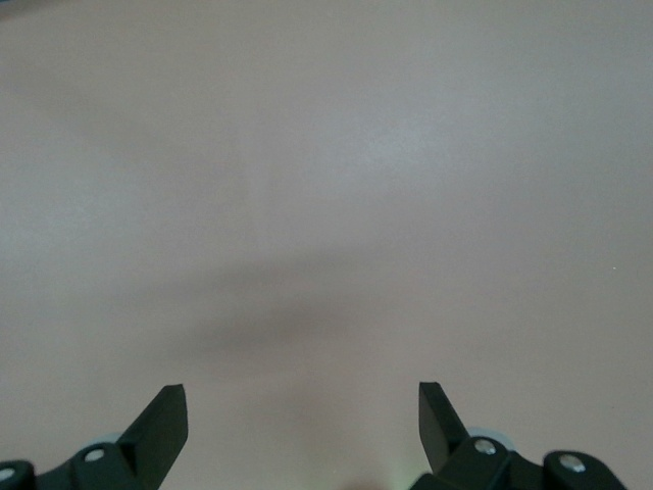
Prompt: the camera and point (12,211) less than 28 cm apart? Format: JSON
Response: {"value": false}

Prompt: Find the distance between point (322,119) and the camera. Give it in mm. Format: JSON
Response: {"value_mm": 630}

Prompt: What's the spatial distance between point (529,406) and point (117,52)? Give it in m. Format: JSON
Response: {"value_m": 0.909}

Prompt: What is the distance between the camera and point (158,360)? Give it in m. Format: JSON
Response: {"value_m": 0.700}

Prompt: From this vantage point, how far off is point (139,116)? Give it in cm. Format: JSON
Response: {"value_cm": 64.1}

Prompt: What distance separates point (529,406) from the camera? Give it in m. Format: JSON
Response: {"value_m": 0.682}

